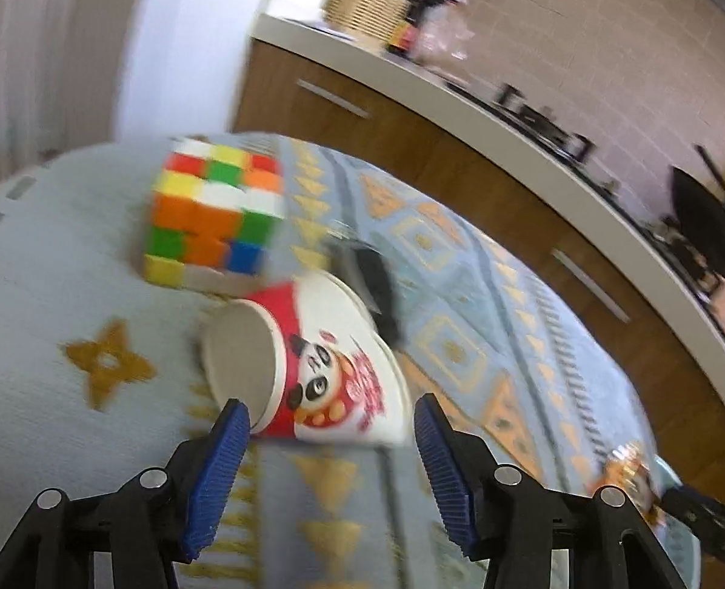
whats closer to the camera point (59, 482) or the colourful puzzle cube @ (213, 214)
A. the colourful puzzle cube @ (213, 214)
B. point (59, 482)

B

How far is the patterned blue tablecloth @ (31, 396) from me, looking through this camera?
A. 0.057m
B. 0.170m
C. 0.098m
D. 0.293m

C

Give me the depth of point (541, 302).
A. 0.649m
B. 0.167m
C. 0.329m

C

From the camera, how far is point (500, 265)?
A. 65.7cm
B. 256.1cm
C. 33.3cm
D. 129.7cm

C

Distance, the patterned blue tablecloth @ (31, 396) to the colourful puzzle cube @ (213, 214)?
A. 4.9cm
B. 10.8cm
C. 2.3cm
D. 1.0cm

B

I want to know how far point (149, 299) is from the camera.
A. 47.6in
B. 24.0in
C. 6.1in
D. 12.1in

C

